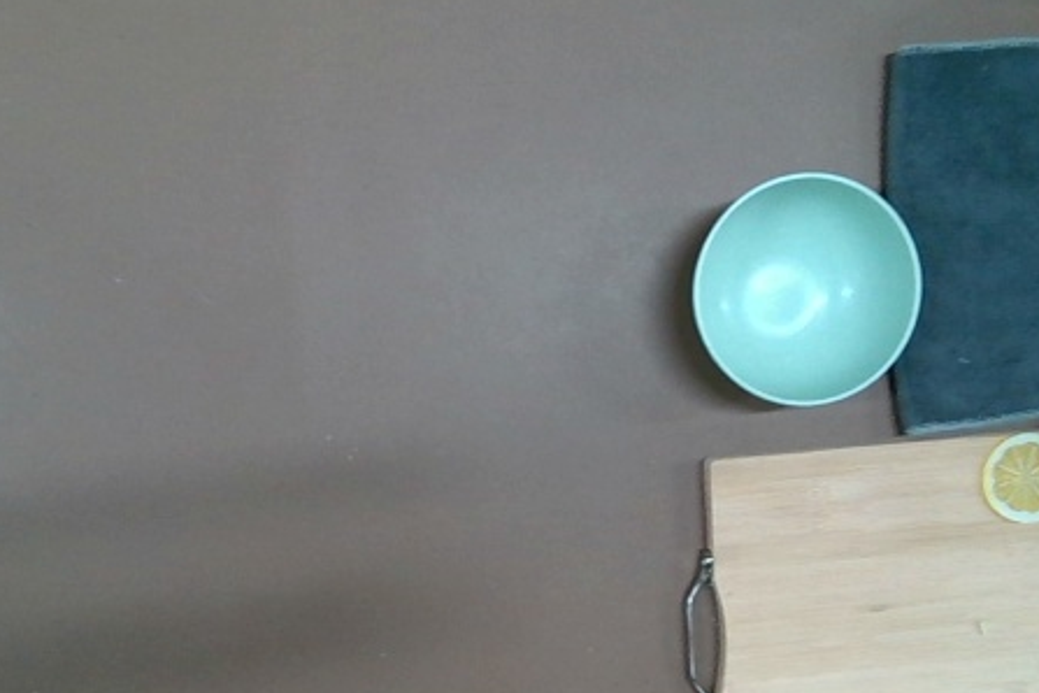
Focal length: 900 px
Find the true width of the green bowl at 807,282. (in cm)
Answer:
Roughly 13.1 cm.
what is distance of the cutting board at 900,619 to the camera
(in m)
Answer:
Roughly 0.584 m.
